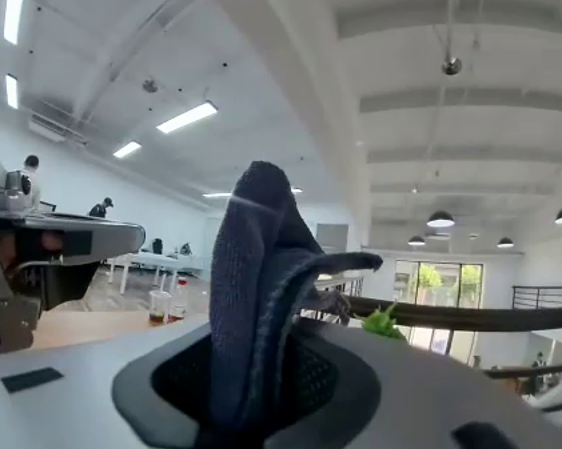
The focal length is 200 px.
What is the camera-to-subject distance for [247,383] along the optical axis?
0.07 m

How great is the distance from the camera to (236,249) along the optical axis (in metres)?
0.08

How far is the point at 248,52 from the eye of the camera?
85.07 inches

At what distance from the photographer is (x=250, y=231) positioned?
3.24 inches

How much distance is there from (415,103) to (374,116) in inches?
28.04

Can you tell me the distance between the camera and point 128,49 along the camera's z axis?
1664 mm

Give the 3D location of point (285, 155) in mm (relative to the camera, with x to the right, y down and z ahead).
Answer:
(122, -1651, 4679)

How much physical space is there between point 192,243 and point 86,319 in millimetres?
6013

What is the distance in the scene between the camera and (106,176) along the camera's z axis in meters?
3.90

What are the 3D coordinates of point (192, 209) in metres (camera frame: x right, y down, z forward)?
(-2.829, -0.465, 6.093)

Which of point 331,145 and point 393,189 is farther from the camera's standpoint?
point 393,189

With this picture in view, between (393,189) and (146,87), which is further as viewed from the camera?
(393,189)

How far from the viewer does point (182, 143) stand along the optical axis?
4.27 m

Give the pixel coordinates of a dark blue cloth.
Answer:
(256, 277)

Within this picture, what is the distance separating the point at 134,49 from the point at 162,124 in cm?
114.7

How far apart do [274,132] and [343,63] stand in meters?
1.95

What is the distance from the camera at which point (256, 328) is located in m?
0.08

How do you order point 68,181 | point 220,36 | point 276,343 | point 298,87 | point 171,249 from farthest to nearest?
point 171,249, point 68,181, point 220,36, point 298,87, point 276,343
